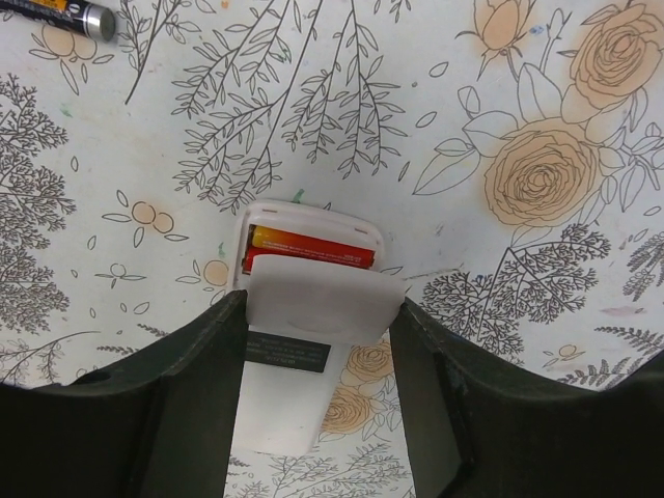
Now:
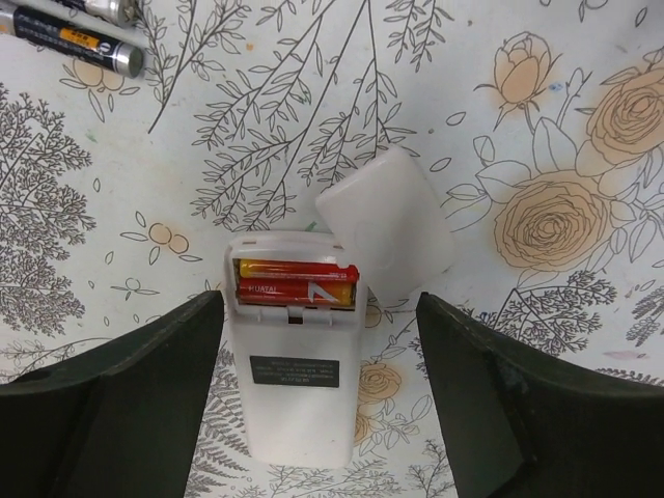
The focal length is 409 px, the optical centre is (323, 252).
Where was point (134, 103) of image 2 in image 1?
[108, 72]
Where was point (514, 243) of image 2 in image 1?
[505, 199]
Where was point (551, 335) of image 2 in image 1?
[548, 295]
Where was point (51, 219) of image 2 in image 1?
[28, 204]
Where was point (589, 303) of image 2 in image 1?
[584, 258]
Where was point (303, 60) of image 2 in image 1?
[280, 16]
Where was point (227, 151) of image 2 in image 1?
[208, 119]
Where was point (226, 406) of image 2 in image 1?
hidden
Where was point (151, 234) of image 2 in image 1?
[135, 214]
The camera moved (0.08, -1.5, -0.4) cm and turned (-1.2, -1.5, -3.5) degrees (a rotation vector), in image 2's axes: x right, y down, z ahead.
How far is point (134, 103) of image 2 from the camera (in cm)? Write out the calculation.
In image 1: (108, 72)
Lens distortion: small
Corrected for the turn = (108, 72) rotated by (1.2, 1.5, 3.5) degrees = (131, 52)
Shift in y = 52 − 103 = -51 px
Pixels from centre = 52 − 252 = -200 px
Depth = (focal length × move down − pixels from centre × move ahead) ÷ shift = (409 × (-1.5) − (-200) × (-0.4)) ÷ (-51) = (-613.5 − 80) ÷ (-51) = -693.5 ÷ (-51) = 13.6 cm
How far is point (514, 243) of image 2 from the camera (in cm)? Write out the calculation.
In image 1: (505, 199)
Lens distortion: small
Corrected for the turn = (505, 199) rotated by (1.2, 1.5, 3.5) degrees = (522, 201)
Shift in y = 201 − 243 = -42 px
Pixels from centre = 201 − 252 = -51 px
Depth = (focal length × move down − pixels from centre × move ahead) ÷ shift = (409 × (-1.5) − (-51) × (-0.4)) ÷ (-42) = (-613.5 − 20.4) ÷ (-42) = -633.9 ÷ (-42) = 15.1 cm
